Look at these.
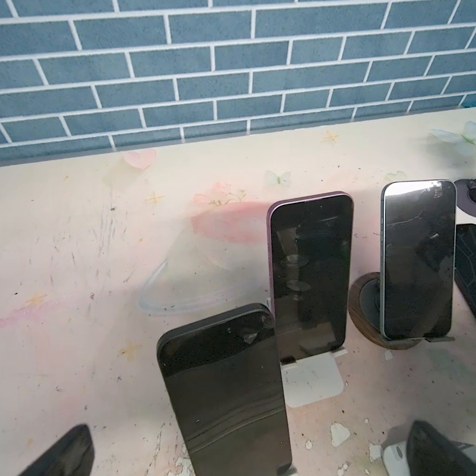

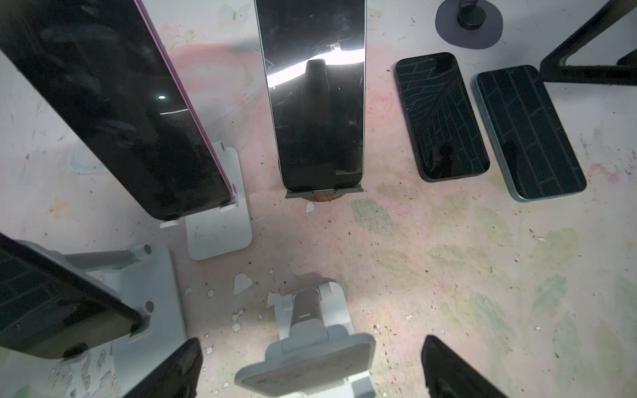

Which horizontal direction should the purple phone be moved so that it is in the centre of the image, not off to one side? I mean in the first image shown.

left

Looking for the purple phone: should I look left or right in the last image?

left

